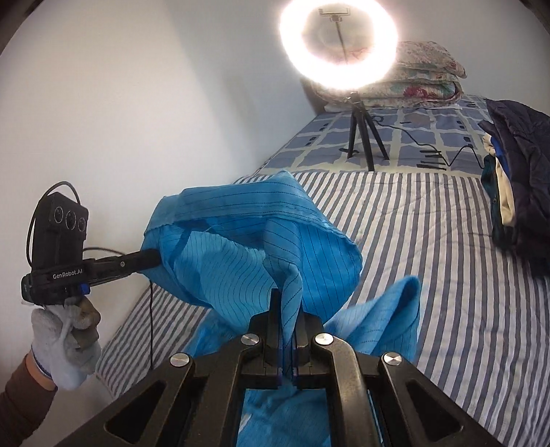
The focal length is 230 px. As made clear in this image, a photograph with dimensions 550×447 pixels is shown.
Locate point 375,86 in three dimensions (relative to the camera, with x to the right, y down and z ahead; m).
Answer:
(0.444, -0.620, 0.801)

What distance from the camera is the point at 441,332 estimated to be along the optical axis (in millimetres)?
188

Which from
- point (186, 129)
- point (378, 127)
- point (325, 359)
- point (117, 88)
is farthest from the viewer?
point (378, 127)

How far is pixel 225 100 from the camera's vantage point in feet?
1.823

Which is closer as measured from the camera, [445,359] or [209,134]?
[445,359]

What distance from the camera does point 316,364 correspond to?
67 millimetres

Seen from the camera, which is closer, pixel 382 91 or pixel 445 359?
pixel 445 359

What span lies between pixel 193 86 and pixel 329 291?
56.8cm

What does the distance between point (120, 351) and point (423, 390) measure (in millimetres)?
510

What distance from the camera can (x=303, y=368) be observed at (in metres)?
0.065

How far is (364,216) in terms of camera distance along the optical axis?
0.381m

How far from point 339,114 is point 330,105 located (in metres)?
0.126

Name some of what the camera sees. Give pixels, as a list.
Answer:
- ring light tripod (363, 135)

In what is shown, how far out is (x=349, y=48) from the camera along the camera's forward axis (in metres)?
0.395

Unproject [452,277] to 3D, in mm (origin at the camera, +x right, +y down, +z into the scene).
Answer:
(243, 71, 232)

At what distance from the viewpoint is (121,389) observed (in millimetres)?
259

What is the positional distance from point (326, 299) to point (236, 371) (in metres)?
0.084

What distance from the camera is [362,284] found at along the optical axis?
290 mm
